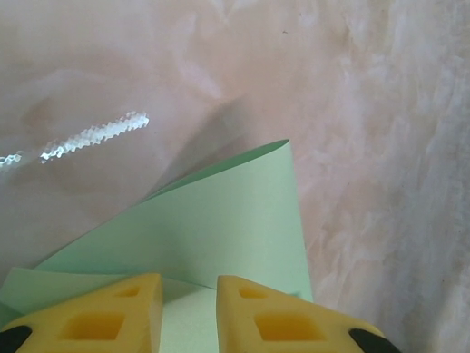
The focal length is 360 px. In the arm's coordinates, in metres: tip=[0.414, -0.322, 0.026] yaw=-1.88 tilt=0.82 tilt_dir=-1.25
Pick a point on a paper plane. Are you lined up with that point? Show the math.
Paper plane: pixel (220, 221)
Spot straight below the gripper: (178, 286)
Offset right in the image ≈ 0.013 m
Offset up in the image ≈ 0.017 m
Image right, in the arm's axes = (cos(yaw), sin(yaw)) = (cos(-1.88), sin(-1.88)) = (-0.304, -0.953)
Image up, in the arm's axes = (-sin(yaw), cos(yaw)) = (0.953, -0.304)
Move = offset right × image right + offset up × image up = 0.013 × (-0.304, -0.953) + 0.017 × (0.953, -0.304) = (0.012, -0.018) m
New position = tip + move = (0.414, -0.322) + (0.012, -0.018) = (0.426, -0.340) m
Length of the move = √(0.012² + (-0.018)²) = 0.022 m
Lined up (within 0.02 m)? 0.022 ≥ 0.02, so no
